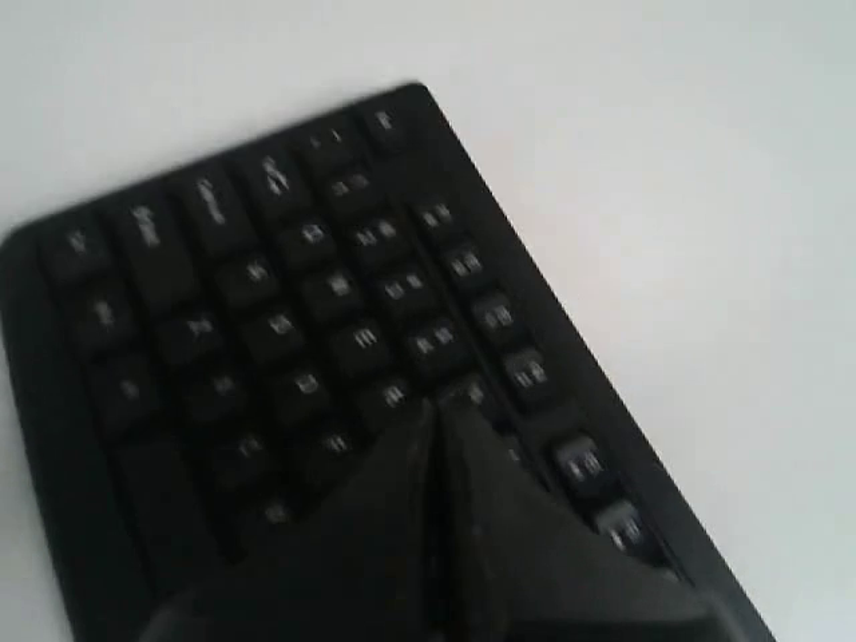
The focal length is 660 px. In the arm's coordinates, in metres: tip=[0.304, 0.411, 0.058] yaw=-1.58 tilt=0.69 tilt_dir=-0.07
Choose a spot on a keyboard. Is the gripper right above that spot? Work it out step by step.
Keyboard: at (221, 324)
Where the gripper would land: (415, 494)
Error right in the image: about -0.054 m
Error up in the image: about 0.043 m
Image right, in the arm's axes = (cos(yaw), sin(yaw)) = (cos(-1.58), sin(-1.58)) = (-0.009, -1.000)
Image up, in the arm's axes = (-sin(yaw), cos(yaw)) = (1.000, -0.009)
Move = error right * image right + error up * image up = -0.054 * (-0.009, -1.000) + 0.043 * (1.000, -0.009) = (0.043, 0.054) m
Goal = tip + move = (0.304, 0.411) + (0.043, 0.054) = (0.347, 0.465) m
Length of the move = sqrt(0.043^2 + 0.054^2) = 0.069 m
Lined up (within 0.02 m)? 0.069 >= 0.02, so no
